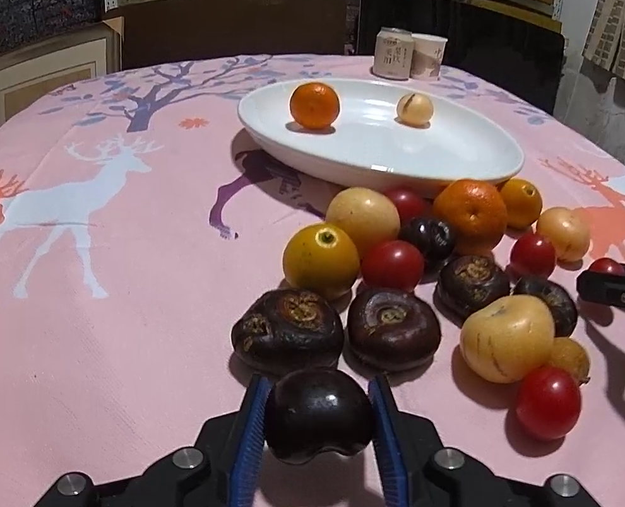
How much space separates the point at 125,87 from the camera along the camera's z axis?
0.521m

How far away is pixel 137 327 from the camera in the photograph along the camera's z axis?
0.549ft

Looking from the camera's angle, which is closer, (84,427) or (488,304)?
(84,427)

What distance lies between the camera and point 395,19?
4.065 feet

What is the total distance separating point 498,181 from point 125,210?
26.0 cm

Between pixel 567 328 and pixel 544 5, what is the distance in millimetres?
1936

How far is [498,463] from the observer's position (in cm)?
12.2

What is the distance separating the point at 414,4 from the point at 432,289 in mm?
1428

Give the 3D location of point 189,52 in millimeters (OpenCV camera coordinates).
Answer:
(-447, -749, 1245)

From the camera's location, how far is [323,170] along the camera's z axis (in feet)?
0.824

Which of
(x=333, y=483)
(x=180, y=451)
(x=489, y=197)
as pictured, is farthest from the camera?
(x=489, y=197)

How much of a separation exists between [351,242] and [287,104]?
0.830ft

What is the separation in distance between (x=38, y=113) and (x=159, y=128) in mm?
263

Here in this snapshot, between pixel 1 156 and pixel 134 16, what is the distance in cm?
114.5

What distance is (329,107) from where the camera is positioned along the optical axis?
0.336 m

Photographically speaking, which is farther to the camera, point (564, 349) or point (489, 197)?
point (489, 197)

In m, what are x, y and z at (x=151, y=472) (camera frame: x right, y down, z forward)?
(-0.034, 0.044, 0.066)

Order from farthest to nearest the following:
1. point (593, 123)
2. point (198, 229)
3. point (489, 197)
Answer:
point (593, 123), point (198, 229), point (489, 197)

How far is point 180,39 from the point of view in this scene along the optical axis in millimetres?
1210

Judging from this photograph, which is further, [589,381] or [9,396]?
[589,381]

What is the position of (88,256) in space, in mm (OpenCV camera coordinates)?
(-133, -1, 205)

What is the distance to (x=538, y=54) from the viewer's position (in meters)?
1.371

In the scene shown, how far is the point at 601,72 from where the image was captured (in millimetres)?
1239
